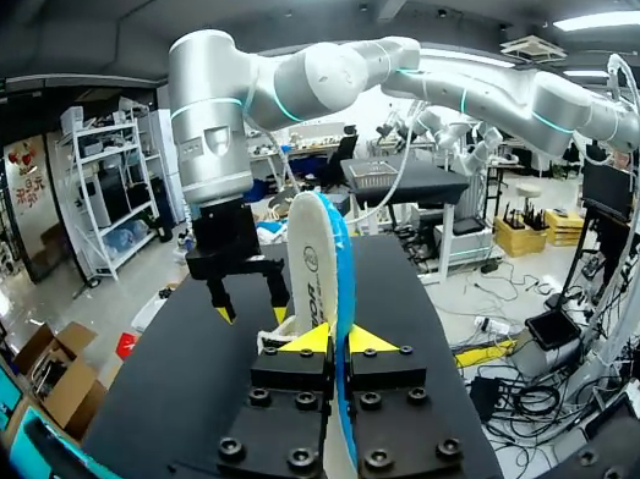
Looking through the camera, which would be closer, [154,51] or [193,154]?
[193,154]

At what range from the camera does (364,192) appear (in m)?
1.374

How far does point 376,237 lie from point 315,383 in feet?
2.565

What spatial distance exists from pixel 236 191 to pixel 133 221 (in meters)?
3.434

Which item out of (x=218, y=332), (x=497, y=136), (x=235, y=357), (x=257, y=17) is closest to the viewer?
(x=235, y=357)

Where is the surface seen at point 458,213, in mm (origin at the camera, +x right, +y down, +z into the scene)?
(1090, -205, 1833)

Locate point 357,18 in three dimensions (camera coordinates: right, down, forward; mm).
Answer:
(560, -3783, 3197)

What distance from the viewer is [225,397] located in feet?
1.178

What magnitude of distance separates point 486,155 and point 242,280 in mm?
1765

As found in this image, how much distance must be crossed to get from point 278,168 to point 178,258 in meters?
2.983

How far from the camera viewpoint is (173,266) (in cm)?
247.4

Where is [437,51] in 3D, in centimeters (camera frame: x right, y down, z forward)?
(214.8, -356.2, 355.8)

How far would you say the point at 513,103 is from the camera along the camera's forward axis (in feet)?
1.231

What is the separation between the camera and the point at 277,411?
65mm

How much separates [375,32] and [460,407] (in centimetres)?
494.7

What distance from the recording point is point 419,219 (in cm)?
220.9

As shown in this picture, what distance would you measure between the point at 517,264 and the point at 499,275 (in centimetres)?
27.3

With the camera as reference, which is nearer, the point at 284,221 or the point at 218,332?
the point at 218,332

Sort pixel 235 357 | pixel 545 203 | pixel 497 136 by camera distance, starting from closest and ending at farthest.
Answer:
pixel 235 357 → pixel 497 136 → pixel 545 203

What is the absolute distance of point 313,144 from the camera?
4320mm

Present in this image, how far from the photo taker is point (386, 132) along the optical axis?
2.020 meters

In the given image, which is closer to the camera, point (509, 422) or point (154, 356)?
point (154, 356)

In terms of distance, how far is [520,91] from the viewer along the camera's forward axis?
142.07 inches
